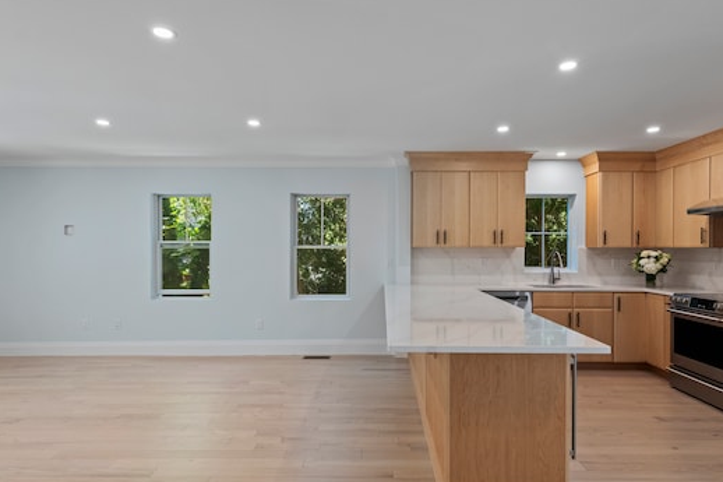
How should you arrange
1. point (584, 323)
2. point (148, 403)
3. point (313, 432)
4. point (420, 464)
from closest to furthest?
point (420, 464)
point (313, 432)
point (148, 403)
point (584, 323)

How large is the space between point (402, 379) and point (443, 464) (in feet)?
7.18

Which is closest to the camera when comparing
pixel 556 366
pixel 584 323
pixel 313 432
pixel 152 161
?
pixel 556 366

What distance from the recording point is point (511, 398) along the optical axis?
2160 mm

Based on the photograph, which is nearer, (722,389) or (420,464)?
(420,464)

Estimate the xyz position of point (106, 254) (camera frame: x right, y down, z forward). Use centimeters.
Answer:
(-303, 17, 568)

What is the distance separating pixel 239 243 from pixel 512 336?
421 centimetres

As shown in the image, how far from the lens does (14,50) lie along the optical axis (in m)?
2.63

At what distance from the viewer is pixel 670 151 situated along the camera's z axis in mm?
4768

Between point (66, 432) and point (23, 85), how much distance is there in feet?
7.68

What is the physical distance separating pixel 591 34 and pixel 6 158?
6220mm

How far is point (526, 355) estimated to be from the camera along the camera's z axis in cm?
214

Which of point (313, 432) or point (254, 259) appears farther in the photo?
point (254, 259)

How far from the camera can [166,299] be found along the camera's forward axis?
223 inches

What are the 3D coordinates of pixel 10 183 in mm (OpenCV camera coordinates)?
(-4148, -671, 5698)

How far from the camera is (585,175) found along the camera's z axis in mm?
5417

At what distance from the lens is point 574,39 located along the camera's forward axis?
2.38 m

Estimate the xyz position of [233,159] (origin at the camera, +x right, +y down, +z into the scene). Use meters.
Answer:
(-1.51, -0.95, 5.62)

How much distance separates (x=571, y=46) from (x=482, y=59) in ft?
1.53

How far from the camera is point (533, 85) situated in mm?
3058

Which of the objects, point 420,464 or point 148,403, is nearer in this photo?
point 420,464

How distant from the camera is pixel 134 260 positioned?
5672 millimetres

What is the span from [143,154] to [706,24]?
521 centimetres
